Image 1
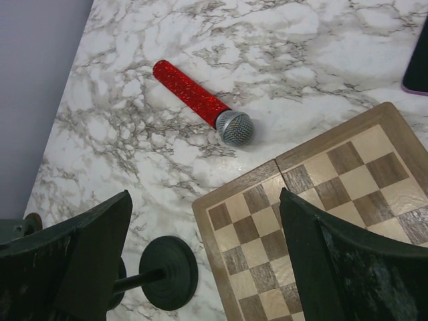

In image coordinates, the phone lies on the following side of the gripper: right.
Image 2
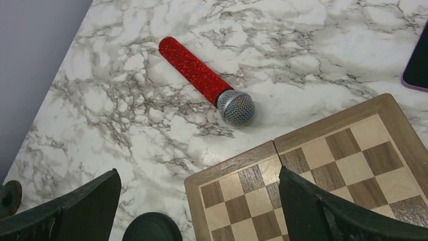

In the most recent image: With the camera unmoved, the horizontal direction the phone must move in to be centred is left.
